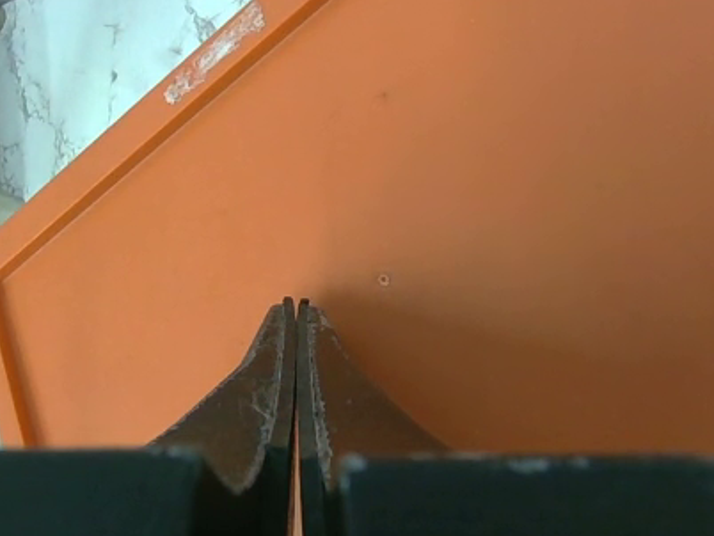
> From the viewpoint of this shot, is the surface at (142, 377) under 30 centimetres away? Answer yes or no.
yes
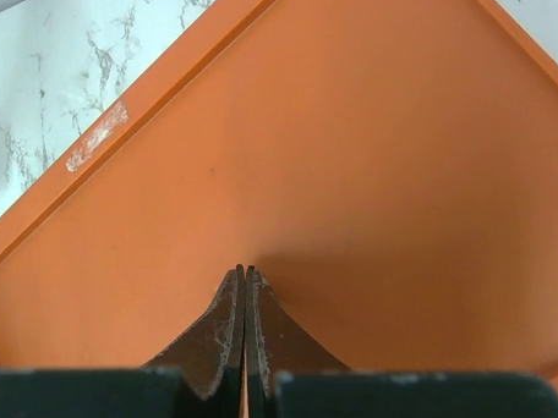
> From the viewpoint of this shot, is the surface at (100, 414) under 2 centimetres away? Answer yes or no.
no
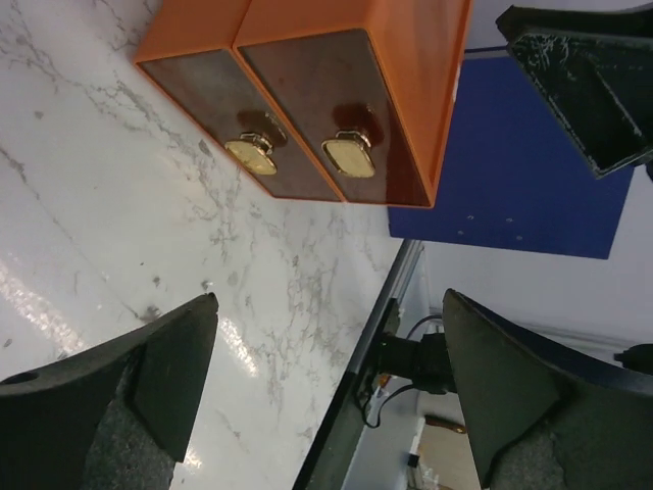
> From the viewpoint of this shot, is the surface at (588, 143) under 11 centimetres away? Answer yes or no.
no
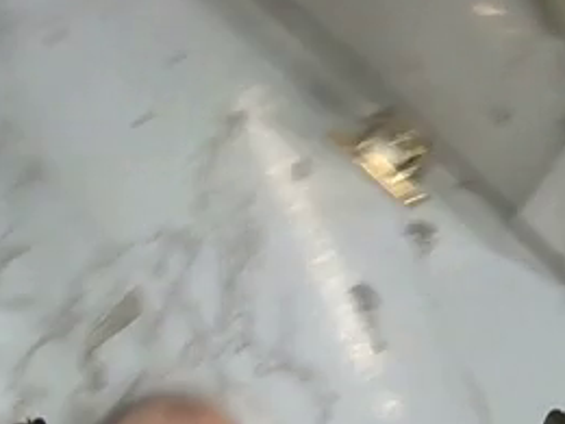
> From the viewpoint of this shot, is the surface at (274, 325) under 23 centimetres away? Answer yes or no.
no
